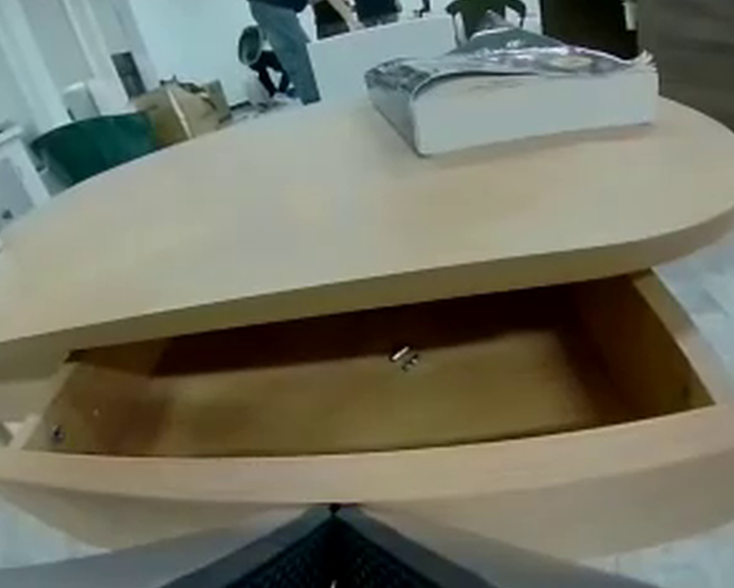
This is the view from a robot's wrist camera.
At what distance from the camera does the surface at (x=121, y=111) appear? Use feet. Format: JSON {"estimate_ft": 11}
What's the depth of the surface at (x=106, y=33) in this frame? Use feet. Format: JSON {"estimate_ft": 10}
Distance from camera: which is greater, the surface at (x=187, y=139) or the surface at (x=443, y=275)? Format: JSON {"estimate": "surface at (x=187, y=139)"}
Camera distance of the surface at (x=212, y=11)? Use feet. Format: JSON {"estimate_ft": 13}
